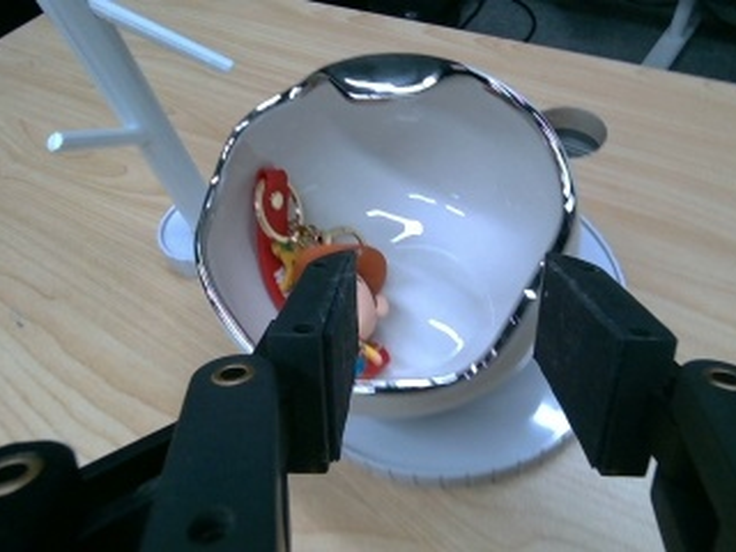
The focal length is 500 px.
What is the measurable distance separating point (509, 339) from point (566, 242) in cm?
3.5

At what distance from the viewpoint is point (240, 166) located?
19.7 centimetres

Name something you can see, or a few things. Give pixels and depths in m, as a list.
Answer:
- cartoon-figure keychain (371, 270): 0.211 m
- silver-edged white bowl (463, 173): 0.213 m

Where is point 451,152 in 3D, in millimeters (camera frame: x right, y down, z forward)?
(36, -53, 212)

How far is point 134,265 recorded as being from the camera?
0.30 meters

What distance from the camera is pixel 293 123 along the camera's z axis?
20.3 cm

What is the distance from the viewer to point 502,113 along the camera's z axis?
0.576 ft

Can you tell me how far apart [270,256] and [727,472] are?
7.41 inches

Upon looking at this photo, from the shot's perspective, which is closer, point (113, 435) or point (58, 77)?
point (113, 435)

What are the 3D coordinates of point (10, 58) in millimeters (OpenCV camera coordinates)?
(-329, -201, 487)

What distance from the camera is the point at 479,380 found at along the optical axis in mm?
155

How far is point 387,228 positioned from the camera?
237 mm

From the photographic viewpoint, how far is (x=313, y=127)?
0.21 m

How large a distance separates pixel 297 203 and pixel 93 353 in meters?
0.14

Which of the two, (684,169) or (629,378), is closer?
(629,378)

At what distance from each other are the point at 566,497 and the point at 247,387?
0.17 metres

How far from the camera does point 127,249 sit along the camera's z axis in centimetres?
31.2
